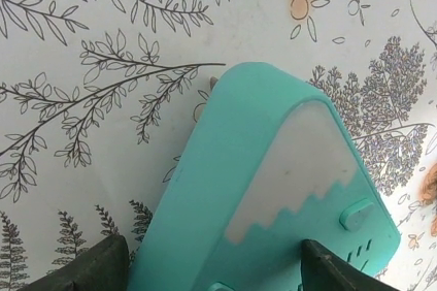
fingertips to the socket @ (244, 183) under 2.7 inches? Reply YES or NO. YES
